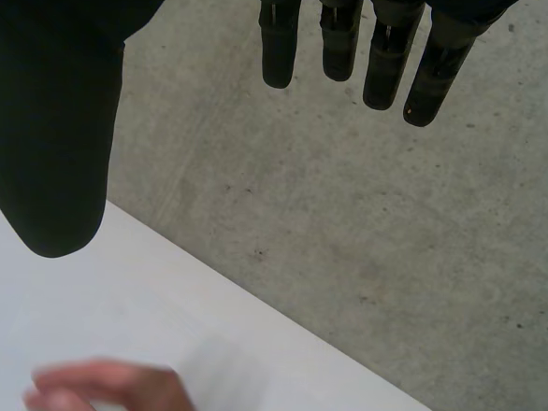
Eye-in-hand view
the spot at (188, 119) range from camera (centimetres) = 68.3
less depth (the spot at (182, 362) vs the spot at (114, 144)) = spot at (182, 362)
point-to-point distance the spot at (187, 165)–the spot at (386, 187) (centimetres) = 36.3
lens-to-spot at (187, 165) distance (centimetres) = 69.4
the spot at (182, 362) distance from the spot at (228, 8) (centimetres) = 57.3
